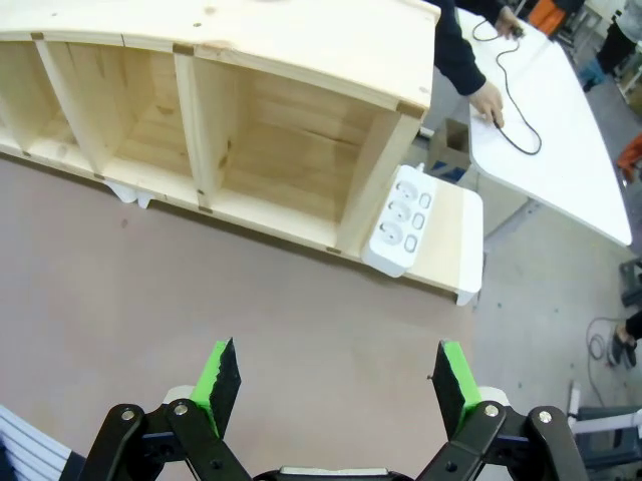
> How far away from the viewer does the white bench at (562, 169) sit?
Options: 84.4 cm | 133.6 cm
84.4 cm
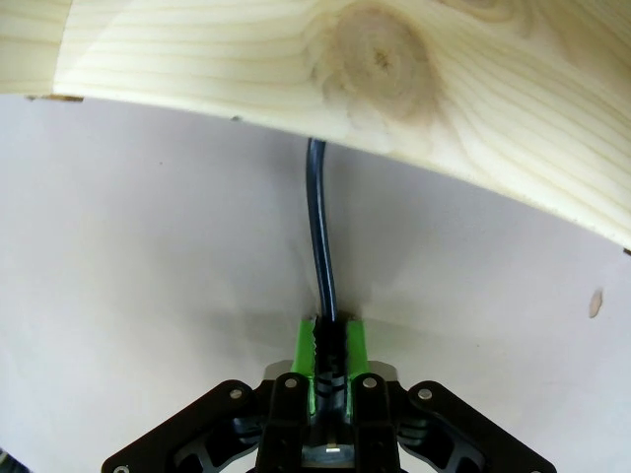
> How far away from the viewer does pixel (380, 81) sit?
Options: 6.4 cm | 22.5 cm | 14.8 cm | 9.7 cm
6.4 cm
